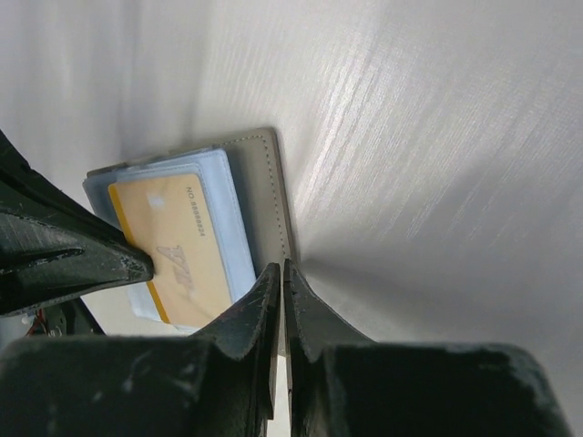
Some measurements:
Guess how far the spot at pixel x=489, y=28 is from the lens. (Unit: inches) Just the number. 3.6
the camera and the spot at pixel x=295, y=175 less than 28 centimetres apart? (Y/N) Y
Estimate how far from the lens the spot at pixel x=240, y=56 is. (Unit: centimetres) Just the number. 14.9
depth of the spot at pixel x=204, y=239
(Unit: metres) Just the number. 0.171
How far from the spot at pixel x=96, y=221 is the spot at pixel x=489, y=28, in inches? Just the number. 7.5
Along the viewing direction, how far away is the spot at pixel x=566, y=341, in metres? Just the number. 0.096
